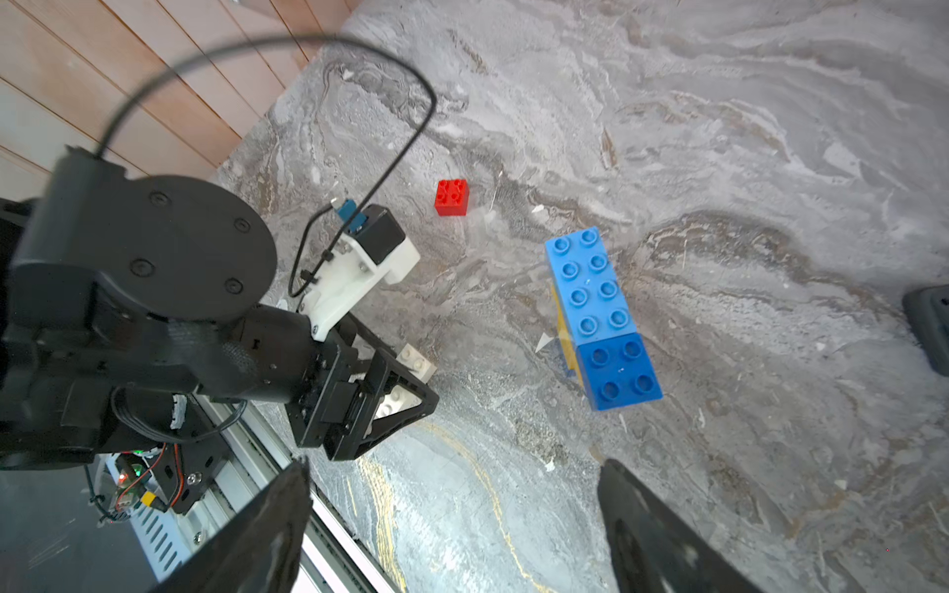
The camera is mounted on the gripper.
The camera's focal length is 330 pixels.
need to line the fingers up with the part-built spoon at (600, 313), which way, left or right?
Going by the photo, right.
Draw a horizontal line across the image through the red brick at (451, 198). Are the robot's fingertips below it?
Yes.
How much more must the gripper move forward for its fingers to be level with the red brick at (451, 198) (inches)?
The red brick at (451, 198) is 11.9 in ahead.
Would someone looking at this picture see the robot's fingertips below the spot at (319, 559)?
No.
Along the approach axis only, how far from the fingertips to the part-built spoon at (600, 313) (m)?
0.099 m more.
